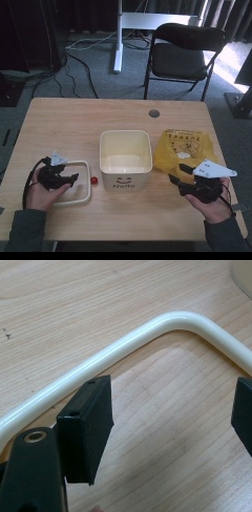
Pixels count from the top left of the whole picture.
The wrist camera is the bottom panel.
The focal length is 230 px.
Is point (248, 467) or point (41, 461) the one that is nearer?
point (41, 461)

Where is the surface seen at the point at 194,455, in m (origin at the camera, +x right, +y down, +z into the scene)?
(0.039, 0.039, 0.124)

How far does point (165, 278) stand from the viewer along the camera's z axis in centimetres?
18.1

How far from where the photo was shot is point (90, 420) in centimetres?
7.2

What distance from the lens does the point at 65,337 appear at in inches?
6.50

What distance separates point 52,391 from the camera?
5.15 inches

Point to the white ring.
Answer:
[103, 360]

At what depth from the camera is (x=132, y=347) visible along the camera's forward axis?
14.2 cm

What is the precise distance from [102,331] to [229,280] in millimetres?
110

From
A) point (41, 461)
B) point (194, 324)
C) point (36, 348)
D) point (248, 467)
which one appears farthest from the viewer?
point (36, 348)

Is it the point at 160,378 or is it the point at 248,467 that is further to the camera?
the point at 160,378

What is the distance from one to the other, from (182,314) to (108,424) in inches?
3.57

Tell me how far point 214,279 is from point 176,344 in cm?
7.1

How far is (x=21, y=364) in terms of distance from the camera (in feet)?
0.52

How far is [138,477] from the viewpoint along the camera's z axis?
123mm

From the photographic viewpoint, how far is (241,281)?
167 mm

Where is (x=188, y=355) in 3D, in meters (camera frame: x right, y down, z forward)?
(0.042, -0.021, 0.150)

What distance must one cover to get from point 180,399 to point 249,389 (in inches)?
2.44
